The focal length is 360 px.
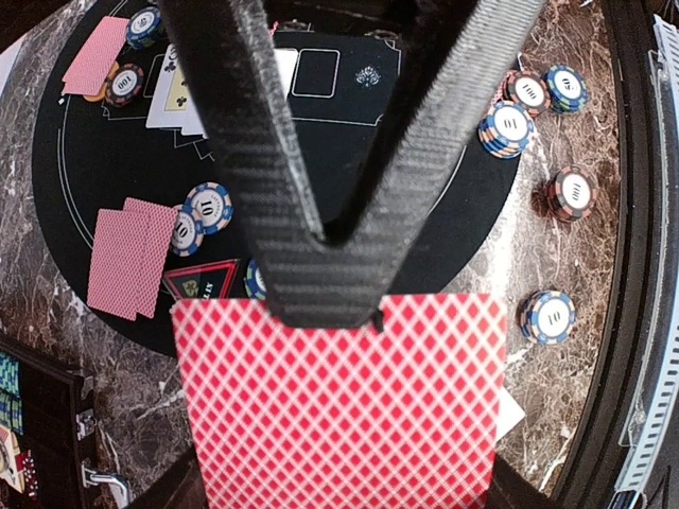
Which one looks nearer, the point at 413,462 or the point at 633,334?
the point at 413,462

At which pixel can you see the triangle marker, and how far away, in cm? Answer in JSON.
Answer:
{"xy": [201, 281], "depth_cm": 26.3}

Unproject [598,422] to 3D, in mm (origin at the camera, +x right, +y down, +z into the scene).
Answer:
(237, 147, 237)

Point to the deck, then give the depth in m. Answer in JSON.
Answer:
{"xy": [334, 408], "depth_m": 0.064}

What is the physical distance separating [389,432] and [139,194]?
0.938 feet

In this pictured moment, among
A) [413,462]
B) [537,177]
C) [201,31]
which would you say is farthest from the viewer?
[537,177]

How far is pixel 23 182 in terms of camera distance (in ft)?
0.957

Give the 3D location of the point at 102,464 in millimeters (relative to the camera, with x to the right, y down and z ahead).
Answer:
(-227, 209, 272)

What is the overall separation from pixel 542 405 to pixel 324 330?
272 mm

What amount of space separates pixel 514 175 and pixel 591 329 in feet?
0.470

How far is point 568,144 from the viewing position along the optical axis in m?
0.250

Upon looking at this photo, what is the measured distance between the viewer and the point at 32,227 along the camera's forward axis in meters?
0.288

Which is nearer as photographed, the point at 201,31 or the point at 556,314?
the point at 201,31

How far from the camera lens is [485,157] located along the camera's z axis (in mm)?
254

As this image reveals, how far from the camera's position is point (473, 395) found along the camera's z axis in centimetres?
6.1

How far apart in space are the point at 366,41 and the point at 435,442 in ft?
0.968

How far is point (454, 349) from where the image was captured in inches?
2.44

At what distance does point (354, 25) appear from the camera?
65 millimetres

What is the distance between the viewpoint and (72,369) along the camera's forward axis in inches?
10.47
